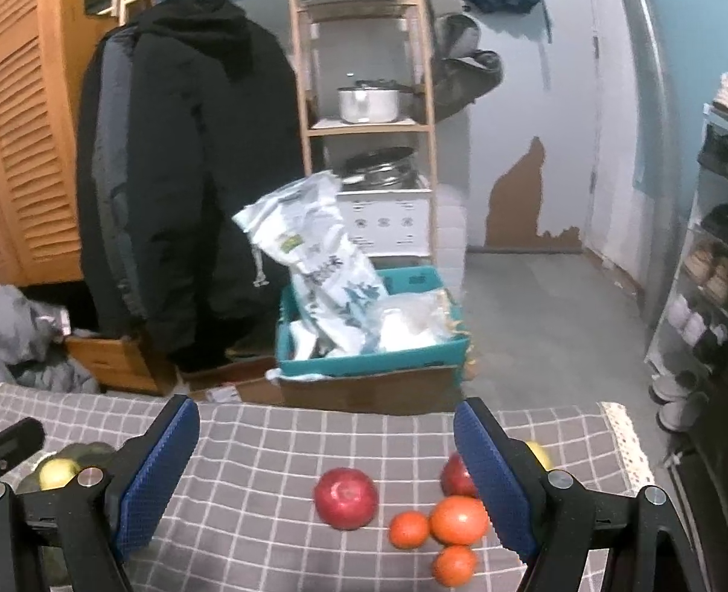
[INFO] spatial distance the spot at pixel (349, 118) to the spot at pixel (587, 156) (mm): 1346
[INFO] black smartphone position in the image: Not in the image
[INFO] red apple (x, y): (346, 498)
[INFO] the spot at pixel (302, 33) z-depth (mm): 885
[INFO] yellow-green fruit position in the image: (57, 473)
